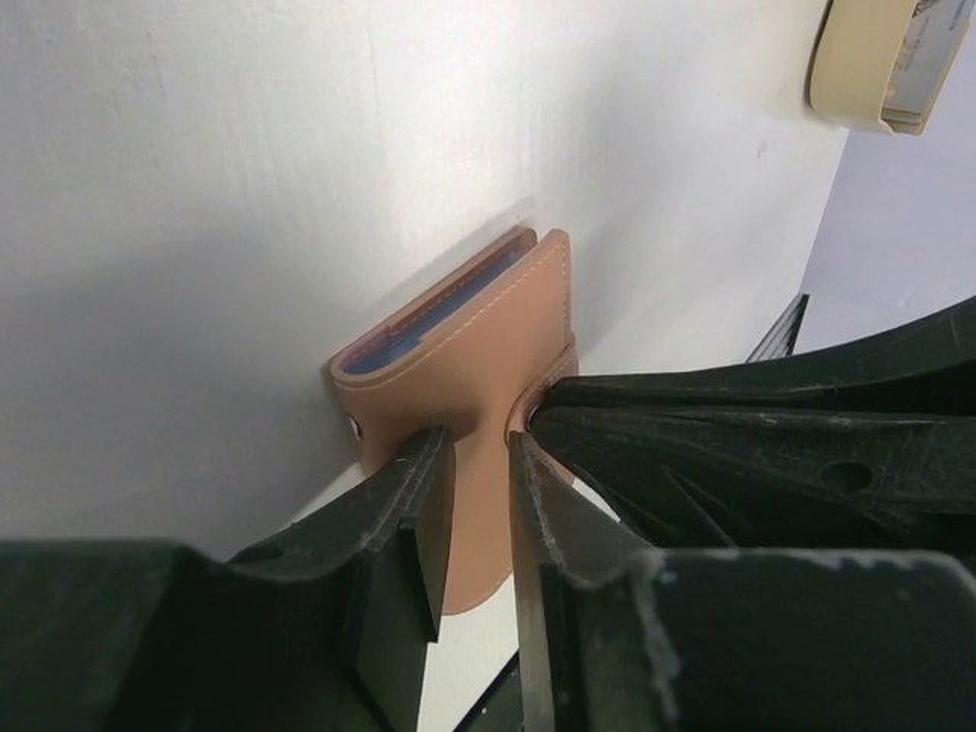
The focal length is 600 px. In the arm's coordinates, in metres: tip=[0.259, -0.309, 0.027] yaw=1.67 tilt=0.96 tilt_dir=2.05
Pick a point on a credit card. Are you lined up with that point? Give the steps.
Credit card: pixel (443, 313)
Going straight down, the gripper lands at: (457, 427)
Offset right in the picture ≈ 0.006 m, after correcting for the viewing angle (in raw pixels, the point is left of the landing spot)
Offset up in the picture ≈ 0.028 m
Picture right, in the arm's axes = (cos(yaw), sin(yaw)) = (cos(1.67), sin(1.67)) = (-0.099, 0.995)
Picture up, in the arm's axes = (-sin(yaw), cos(yaw)) = (-0.995, -0.099)
Move = offset right · picture right + offset up · picture up = 0.006 · (-0.099, 0.995) + 0.028 · (-0.995, -0.099) = (-0.028, 0.003) m
New position = tip + move = (0.259, -0.309) + (-0.028, 0.003) = (0.231, -0.306) m
Distance to move = √((-0.028)² + 0.003²) = 0.028 m
Lined up (within 0.02 m)? 0.028 ≥ 0.02, so no
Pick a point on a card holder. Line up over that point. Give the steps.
Card holder: pixel (458, 359)
Going straight down, the gripper lands at: (457, 427)
Offset right in the picture ≈ 0.000 m
Offset up in the picture ≈ 0.021 m
Picture right, in the arm's axes = (cos(yaw), sin(yaw)) = (cos(1.67), sin(1.67)) = (-0.099, 0.995)
Picture up, in the arm's axes = (-sin(yaw), cos(yaw)) = (-0.995, -0.099)
Move = offset right · picture right + offset up · picture up = 0.000 · (-0.099, 0.995) + 0.021 · (-0.995, -0.099) = (-0.021, -0.002) m
New position = tip + move = (0.259, -0.309) + (-0.021, -0.002) = (0.238, -0.311) m
Distance to move = √((-0.021)² + (-0.002)²) = 0.021 m
Lined up already (within 0.02 m)? 0.021 ≥ 0.02, so no
